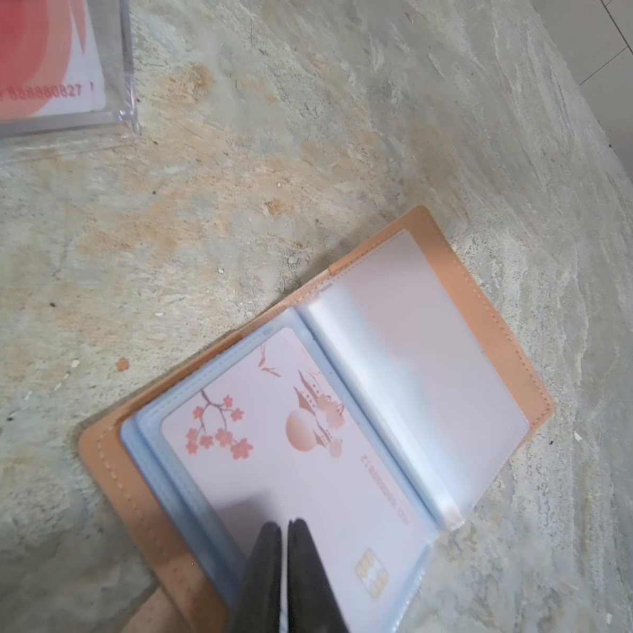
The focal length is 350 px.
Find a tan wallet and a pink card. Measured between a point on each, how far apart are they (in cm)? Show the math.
Tan wallet: at (186, 596), depth ≈ 8.6 cm
Pink card: at (277, 456), depth ≈ 10.0 cm
Difference in the image plane ≈ 3.5 cm
Depth difference = 10.0 - 8.6 = 1.4 cm
Straight-line distance = √(difference in the image plane² + depth difference²) = √(3.5² + 1.4²) = 3.8 cm
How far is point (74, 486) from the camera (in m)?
0.088
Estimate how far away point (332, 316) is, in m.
0.128
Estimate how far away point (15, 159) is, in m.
0.103
